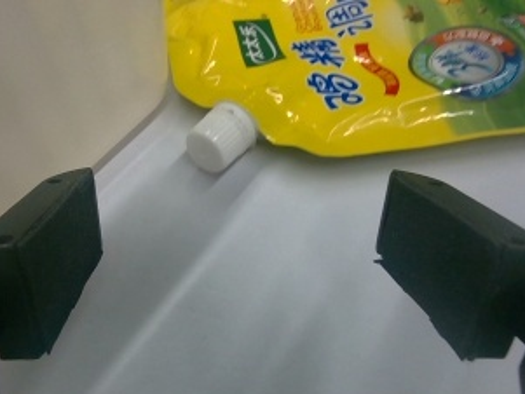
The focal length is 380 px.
is the white cap thinner than 1.8 cm across
Answer in JSON.
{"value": false}

Could you estimate how far the white cap is from the camera, in centimetres? Answer in JSON.
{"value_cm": 14.0}

